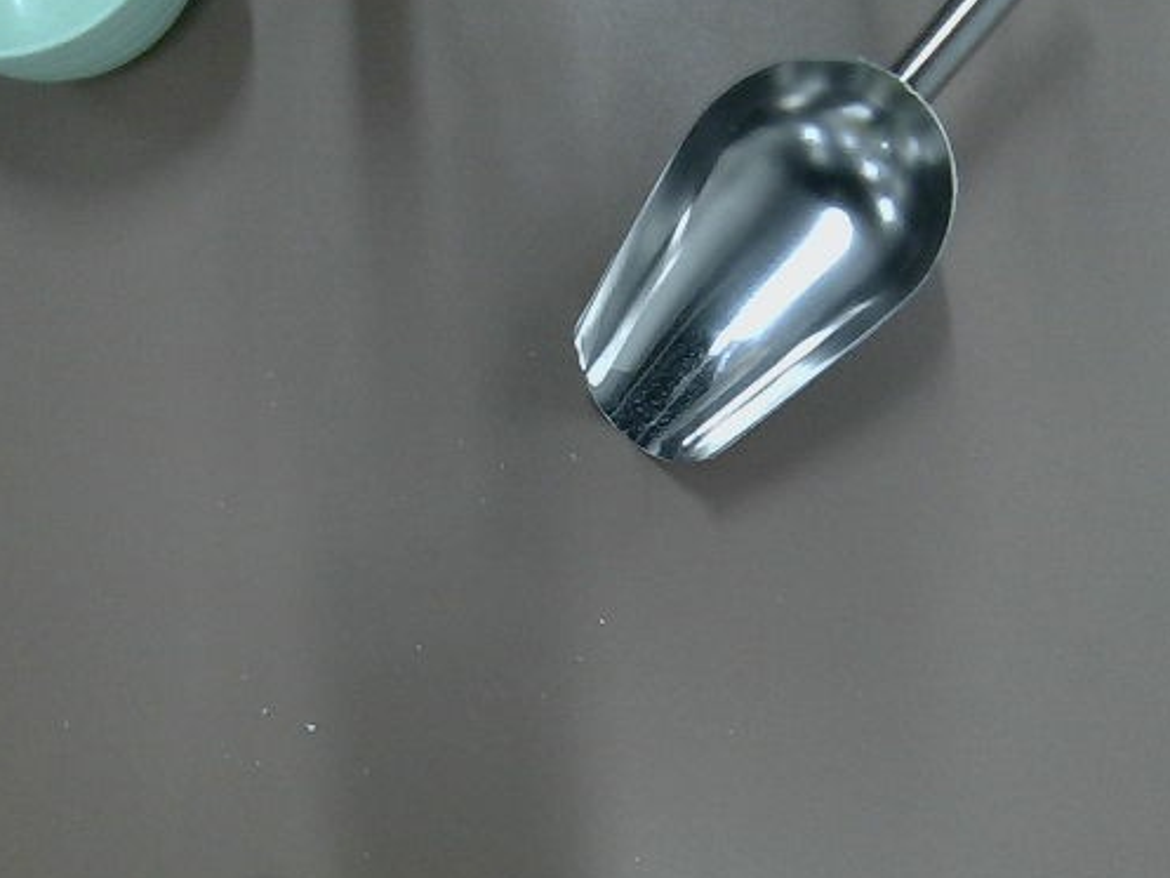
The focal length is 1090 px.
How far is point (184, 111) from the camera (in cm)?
45.0
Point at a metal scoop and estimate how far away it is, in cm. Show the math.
Position in the image: (792, 227)
Edge pixels: (717, 102), (910, 295)
Size in the image = sqrt((910 - 717)^2 + (295 - 102)^2) = 273 px
Real size ≈ 9.6 cm
Depth = focal length * real size / size in the image = 1090 * 9.6 / 273 = 38.3 cm
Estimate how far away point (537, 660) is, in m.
0.411
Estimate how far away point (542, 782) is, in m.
0.406
